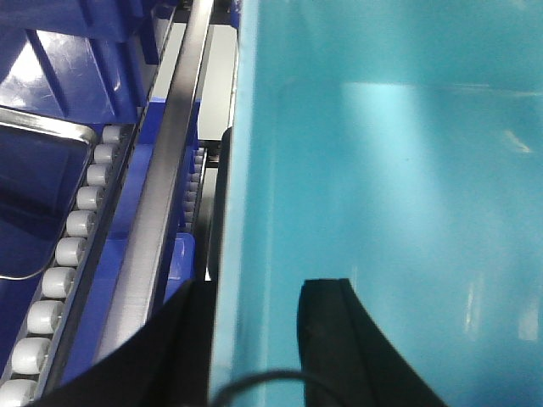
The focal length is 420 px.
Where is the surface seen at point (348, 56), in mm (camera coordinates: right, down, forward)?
(48, -71, 235)

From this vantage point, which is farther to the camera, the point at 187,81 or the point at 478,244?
the point at 187,81

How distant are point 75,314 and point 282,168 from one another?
0.875 ft

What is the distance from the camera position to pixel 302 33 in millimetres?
240

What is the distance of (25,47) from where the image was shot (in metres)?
0.446

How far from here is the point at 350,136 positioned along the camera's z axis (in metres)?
0.220

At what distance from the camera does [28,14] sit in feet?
1.318

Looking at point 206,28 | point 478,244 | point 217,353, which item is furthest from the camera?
point 206,28

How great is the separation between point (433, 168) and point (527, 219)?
0.051 m

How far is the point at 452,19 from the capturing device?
8.84 inches

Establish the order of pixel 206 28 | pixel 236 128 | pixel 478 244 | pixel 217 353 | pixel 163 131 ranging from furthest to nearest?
1. pixel 206 28
2. pixel 163 131
3. pixel 478 244
4. pixel 236 128
5. pixel 217 353

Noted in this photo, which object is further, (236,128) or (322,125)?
(322,125)

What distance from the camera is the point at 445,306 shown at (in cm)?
20.3

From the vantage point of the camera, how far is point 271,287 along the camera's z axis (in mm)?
235

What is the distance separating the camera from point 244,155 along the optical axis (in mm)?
118

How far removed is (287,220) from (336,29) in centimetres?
11.0

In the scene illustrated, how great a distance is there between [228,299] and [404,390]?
40 millimetres

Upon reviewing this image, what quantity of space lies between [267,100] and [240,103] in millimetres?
123

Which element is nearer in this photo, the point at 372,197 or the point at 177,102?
the point at 372,197

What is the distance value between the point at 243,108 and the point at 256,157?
0.363 ft

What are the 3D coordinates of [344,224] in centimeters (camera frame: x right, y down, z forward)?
(4.1, 2.0, 21.0)

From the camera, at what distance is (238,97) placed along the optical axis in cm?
12.8

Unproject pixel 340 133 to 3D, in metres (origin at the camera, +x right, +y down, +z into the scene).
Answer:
(0.041, -0.027, 0.223)
